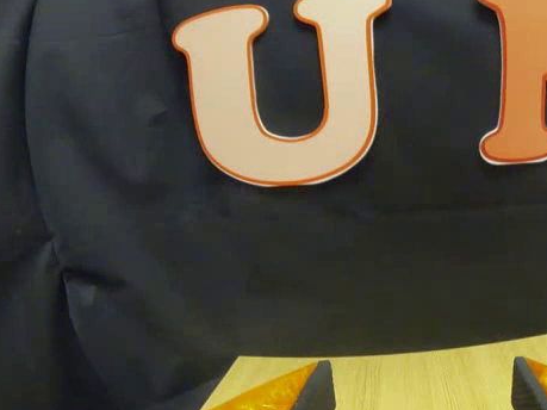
If you measured straight from the spot at (x=490, y=185) to the spot at (x=210, y=98) with a ruler, what would you get? Roughly is fine. Roughly 402 millimeters
Find the depth of the spot at (x=427, y=398). Roughly is fine. Roughly 476 millimeters
Find the depth of the spot at (x=477, y=387). Roughly is fine. Roughly 462 millimeters
If you stretched a string from the spot at (x=477, y=387) straight to the spot at (x=427, y=398), how long would it be? Roughly is fine. Roughly 81 millimeters
Give me the depth of the spot at (x=447, y=254). Roughly is fine. Roughly 498 millimeters
I'd like the distance from the camera to the spot at (x=210, y=98). Roughly is fine. Roughly 494 millimeters
Distance between the spot at (x=302, y=166) and the spot at (x=505, y=104) please
Roughly is fine. Roughly 282 millimeters
How far is the spot at (x=302, y=166) from where the picture was taken? Roughly is fine. Roughly 496 millimeters
